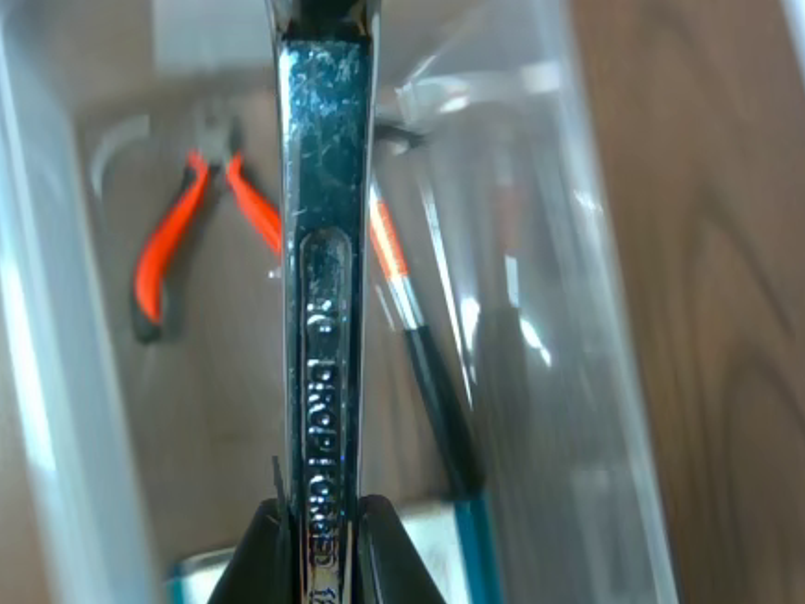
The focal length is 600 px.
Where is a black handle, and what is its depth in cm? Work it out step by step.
Position in the image: (443, 406)
Edges: (418, 326), (471, 496)
Apparent span = sqrt((471 - 418)^2 + (496 - 326)^2) = 178 px
True span: about 8.5 cm
Distance = focal length * true span / apparent span = 600 * 8.5 / 178 = 28.7 cm
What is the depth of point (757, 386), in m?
0.34
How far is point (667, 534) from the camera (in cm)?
31.9
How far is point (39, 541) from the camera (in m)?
0.25
